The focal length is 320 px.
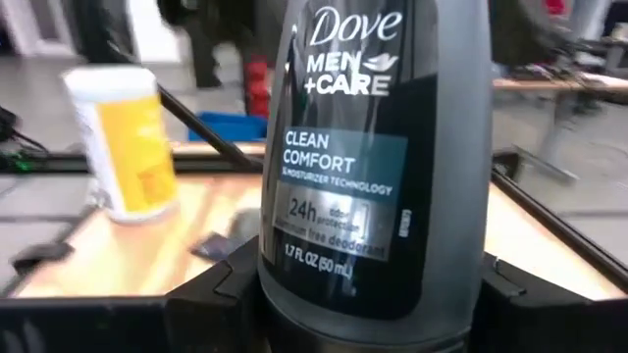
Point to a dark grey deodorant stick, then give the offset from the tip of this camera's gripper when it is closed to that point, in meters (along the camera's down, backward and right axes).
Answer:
(378,147), offset (-0.024, 0.051, 0.001)

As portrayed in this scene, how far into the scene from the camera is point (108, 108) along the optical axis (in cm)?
40.4

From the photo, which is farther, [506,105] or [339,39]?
[506,105]

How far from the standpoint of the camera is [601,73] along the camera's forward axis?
2607 mm

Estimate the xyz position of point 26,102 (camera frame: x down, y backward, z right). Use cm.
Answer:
(-80.7, -334.4, -308.7)

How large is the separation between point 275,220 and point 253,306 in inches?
0.72

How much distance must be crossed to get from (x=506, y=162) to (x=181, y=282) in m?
0.65

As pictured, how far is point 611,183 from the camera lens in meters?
2.48

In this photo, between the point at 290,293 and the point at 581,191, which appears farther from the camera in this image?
the point at 581,191

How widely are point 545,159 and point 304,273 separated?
348.0 cm

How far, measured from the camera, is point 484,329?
6.4cm

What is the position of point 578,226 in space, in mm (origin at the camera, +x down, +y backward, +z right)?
(306, -1956, 1638)

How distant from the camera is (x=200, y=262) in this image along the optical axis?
1.344 feet

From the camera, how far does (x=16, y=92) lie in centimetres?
362.5

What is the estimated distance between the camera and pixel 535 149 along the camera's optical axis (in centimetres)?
302.6

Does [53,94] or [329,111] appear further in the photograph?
[53,94]

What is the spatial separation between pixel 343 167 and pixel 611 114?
5.78m

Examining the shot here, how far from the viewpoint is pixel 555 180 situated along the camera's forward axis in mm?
2524
